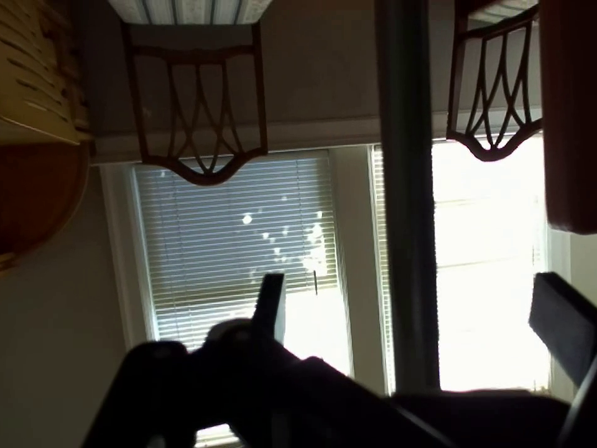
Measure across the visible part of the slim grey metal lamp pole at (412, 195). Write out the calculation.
Real size ≈ 1.4 cm
Edges: (385, 196), (431, 195)
Size in pixels = sqrt((431 - 385)^2 + (196 - 195)^2) = 46 px
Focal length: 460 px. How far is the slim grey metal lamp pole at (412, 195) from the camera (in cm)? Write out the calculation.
Distance from the camera = focal length * real size / size in pixels = 460 * 1.4 / 46 = 14.0 cm
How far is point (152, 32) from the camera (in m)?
1.36
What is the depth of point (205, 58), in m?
1.38
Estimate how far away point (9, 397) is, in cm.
158.6
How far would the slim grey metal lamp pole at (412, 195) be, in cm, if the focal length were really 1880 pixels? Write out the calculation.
Distance from the camera = focal length * real size / size in pixels = 1880 * 1.4 / 46 = 57.2 cm
